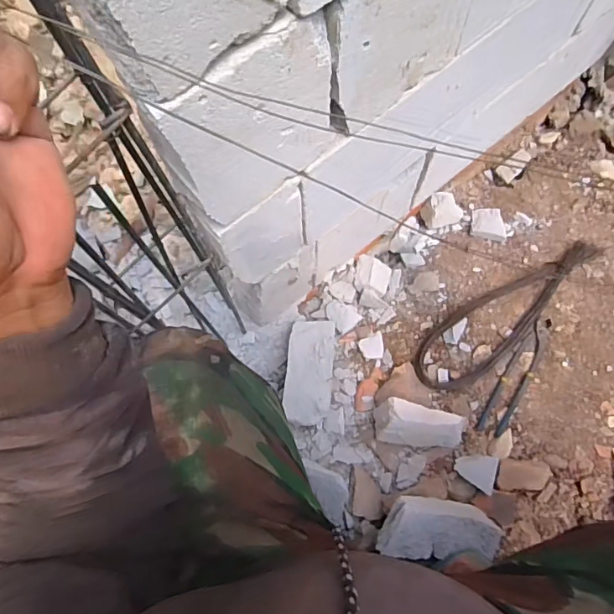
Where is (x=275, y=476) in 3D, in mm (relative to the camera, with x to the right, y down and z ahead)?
(-30, 162, 468)

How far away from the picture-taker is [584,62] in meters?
1.064

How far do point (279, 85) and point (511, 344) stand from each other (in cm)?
66.6

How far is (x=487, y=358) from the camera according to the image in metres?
0.889

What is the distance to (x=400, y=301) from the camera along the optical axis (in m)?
0.981

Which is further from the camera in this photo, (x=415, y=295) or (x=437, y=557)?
(x=415, y=295)

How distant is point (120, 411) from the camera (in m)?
0.280

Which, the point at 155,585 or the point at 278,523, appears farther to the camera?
the point at 278,523

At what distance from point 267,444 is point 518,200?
0.847 m

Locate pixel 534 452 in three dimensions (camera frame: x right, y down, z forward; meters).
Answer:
(0.391, 0.250, 0.844)

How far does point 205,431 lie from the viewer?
1.459 ft

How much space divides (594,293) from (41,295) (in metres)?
0.956

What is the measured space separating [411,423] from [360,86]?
1.644 feet

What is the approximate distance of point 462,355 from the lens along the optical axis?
0.893m

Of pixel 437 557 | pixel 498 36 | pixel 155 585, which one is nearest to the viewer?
pixel 155 585

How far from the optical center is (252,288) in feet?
2.618

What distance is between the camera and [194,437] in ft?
1.442

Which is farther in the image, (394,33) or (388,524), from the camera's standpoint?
(388,524)

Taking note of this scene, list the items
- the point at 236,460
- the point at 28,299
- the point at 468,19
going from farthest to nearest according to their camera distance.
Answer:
the point at 468,19, the point at 236,460, the point at 28,299

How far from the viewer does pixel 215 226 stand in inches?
21.37

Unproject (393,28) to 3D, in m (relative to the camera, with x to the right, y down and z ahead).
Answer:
(0.084, -0.269, 0.475)

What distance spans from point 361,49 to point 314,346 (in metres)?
0.512

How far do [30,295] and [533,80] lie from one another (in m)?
0.959
